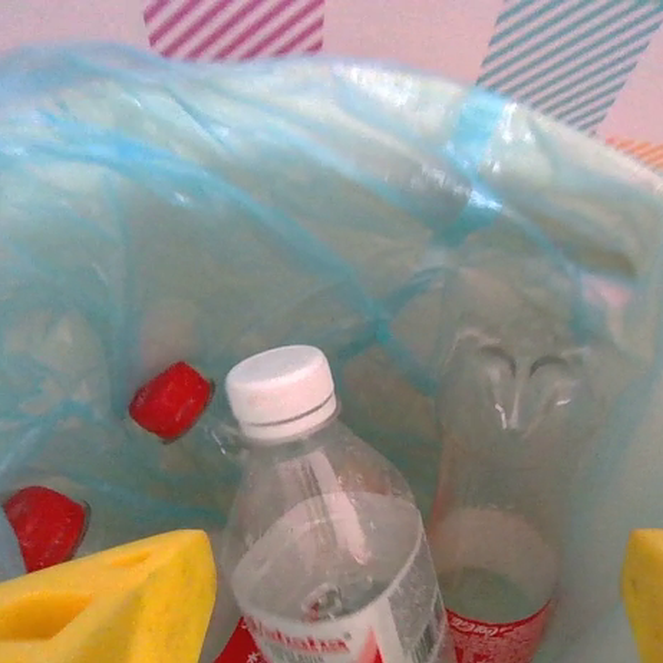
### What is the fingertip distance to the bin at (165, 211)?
129 millimeters from the fingertips.

